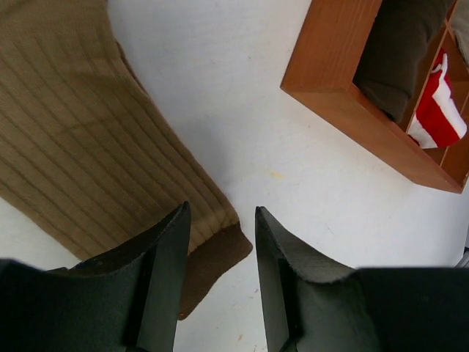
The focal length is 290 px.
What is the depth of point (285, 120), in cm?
20.2
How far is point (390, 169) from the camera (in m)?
0.306
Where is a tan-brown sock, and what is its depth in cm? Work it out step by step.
Pixel: (88, 132)
Edges: (14, 207), (161, 116)
Size in pixels = sqrt((161 - 14)^2 + (207 - 116)^2) = 173 px
True size: about 7.5 cm
Depth = focal length * true size / size in pixels = 290 * 7.5 / 173 = 12.6 cm
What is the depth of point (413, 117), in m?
0.230
